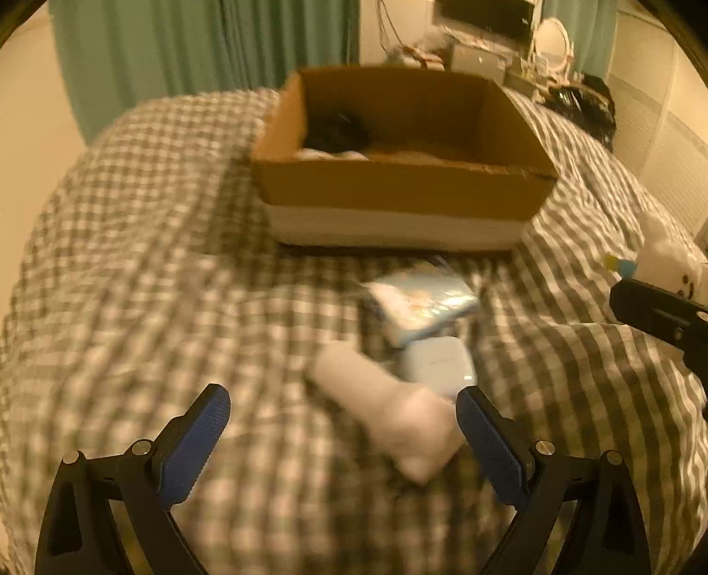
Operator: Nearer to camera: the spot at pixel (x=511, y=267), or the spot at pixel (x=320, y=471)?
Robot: the spot at pixel (x=320, y=471)
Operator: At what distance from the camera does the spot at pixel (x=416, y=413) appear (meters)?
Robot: 0.132 m
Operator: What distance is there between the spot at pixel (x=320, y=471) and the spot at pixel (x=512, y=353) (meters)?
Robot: 0.138 m
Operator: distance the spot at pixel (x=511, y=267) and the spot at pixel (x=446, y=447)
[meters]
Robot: 0.173 m
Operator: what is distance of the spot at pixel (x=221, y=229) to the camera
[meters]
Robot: 0.235 m
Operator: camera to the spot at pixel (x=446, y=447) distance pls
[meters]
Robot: 0.121 m
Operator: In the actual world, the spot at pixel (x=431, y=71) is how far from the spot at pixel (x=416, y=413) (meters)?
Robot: 0.323 m
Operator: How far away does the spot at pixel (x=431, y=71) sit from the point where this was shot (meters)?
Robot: 0.239 m
